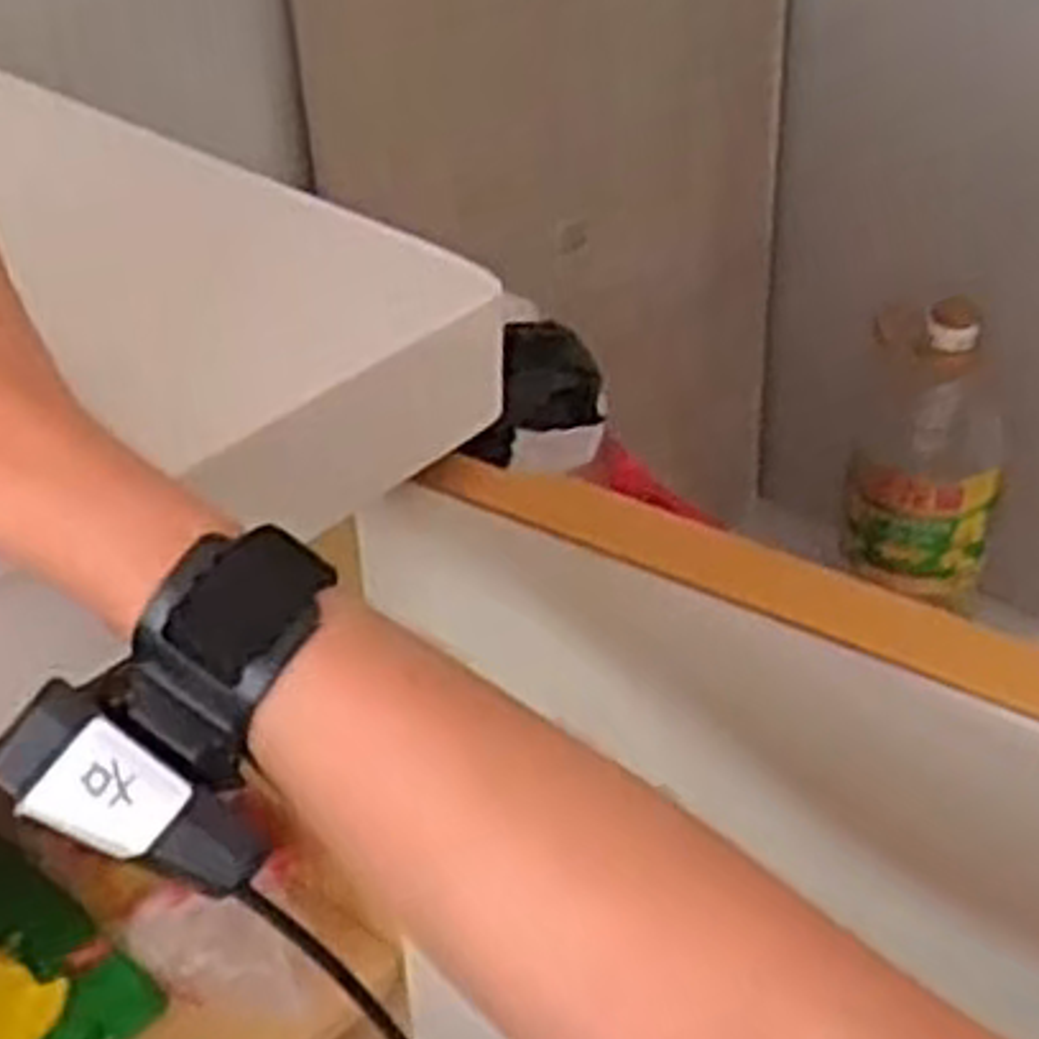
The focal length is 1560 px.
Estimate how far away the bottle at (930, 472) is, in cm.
156.7
